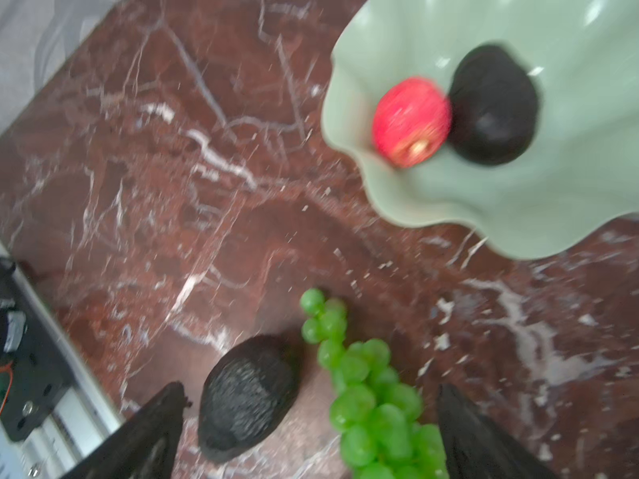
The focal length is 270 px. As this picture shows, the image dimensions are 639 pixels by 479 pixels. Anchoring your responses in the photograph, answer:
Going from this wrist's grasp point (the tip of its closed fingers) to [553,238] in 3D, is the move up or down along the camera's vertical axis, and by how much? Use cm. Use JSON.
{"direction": "up", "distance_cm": 5.2}

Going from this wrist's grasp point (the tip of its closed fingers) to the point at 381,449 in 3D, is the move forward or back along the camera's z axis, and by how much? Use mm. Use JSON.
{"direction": "forward", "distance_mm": 54}

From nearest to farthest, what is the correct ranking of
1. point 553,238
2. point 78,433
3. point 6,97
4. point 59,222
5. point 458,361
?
point 553,238, point 458,361, point 78,433, point 59,222, point 6,97

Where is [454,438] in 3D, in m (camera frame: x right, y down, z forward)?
(0.041, 0.056, 0.083)

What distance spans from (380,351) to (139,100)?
386mm

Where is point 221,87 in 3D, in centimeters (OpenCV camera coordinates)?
(-11.6, -16.6, 31.1)

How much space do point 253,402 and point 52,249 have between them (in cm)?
30.5

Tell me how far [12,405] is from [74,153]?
0.870 feet

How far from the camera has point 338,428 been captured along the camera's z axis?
6.52 inches

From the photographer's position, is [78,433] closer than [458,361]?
No

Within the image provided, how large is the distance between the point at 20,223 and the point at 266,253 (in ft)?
1.07

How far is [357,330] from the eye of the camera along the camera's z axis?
21.8 centimetres

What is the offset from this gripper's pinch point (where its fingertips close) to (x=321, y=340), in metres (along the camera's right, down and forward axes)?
(0.007, 0.022, 0.114)

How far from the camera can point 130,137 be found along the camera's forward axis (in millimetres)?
316

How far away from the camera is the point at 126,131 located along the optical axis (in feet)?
1.05

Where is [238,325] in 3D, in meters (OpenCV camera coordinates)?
(-0.072, 0.071, 0.235)

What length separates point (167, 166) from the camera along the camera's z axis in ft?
0.97

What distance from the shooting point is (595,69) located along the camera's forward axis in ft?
0.68

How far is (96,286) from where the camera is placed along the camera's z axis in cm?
27.0

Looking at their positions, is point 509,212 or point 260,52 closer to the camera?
point 509,212

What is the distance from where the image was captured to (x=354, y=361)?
0.17 m

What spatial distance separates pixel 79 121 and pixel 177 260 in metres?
0.25

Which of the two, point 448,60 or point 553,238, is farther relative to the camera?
point 448,60

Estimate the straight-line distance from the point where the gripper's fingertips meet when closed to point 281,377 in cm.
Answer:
8.8

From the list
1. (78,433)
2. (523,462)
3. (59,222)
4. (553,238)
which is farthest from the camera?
(59,222)

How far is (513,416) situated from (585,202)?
0.14 metres

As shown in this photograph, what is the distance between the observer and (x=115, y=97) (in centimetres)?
33.9
